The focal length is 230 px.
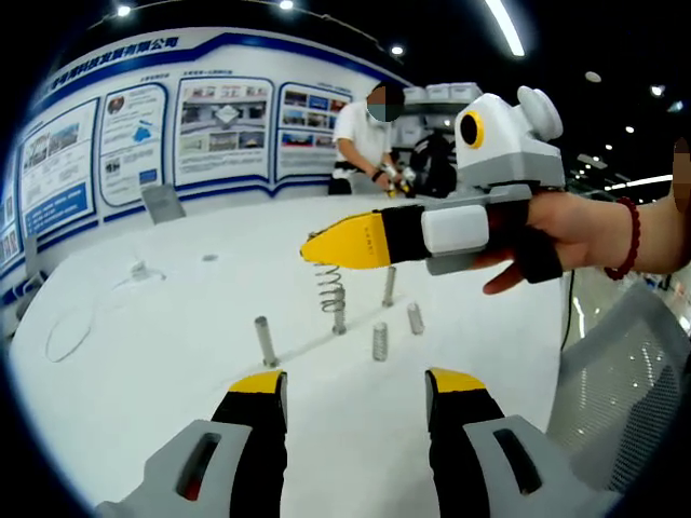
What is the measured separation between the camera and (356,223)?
108 mm

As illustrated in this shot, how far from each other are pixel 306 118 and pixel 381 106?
1.194m

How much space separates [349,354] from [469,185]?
200mm

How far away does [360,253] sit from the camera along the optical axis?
0.364 feet

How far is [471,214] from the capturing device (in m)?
0.092

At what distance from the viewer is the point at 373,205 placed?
110.3 centimetres

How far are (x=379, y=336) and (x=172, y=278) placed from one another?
0.391 meters

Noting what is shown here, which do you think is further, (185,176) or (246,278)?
(185,176)

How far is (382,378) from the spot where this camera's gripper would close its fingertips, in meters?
0.106

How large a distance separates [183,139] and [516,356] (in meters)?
2.347

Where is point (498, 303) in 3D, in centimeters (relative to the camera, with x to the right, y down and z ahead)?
(24.9, 6.6, 33.0)

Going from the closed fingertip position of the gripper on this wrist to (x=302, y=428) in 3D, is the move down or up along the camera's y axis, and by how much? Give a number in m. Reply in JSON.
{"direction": "down", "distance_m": 0.074}

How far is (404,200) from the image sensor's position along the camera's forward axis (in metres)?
1.389

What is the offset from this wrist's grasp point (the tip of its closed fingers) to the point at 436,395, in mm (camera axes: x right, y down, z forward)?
(31, -4, -37)

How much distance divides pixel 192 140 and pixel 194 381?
6.986 ft

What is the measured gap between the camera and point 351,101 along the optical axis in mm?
2330

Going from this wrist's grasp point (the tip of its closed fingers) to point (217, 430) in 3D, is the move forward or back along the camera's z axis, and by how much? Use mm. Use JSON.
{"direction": "back", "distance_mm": 62}

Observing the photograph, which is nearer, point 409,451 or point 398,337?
point 409,451

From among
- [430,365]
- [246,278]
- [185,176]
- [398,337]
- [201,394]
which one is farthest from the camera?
[185,176]

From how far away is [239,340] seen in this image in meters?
0.234

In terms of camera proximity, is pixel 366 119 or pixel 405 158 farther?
pixel 405 158

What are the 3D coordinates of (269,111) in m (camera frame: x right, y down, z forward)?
(-0.813, -1.508, 1.779)

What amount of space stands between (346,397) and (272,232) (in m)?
0.526

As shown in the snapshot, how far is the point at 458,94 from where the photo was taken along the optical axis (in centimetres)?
168.7

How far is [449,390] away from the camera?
81 millimetres

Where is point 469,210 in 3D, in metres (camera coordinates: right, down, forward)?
(0.053, -0.024, 0.092)

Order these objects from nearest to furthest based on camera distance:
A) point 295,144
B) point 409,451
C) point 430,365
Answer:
point 409,451
point 430,365
point 295,144
